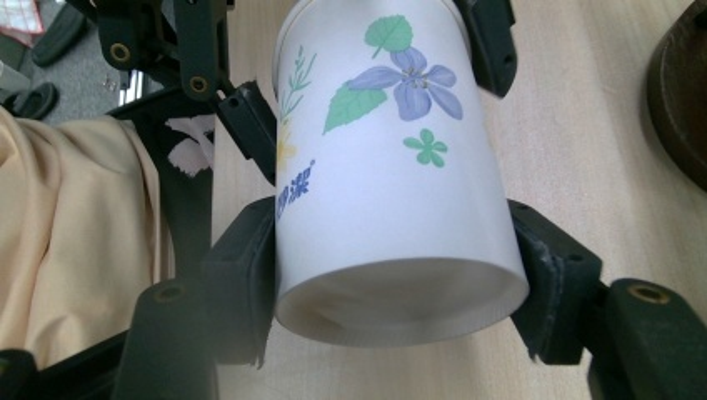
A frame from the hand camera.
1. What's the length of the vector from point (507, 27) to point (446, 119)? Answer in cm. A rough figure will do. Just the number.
6
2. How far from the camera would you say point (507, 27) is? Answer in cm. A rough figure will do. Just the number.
11
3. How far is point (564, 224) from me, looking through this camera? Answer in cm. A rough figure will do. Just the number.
15
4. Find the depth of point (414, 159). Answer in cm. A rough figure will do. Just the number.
6
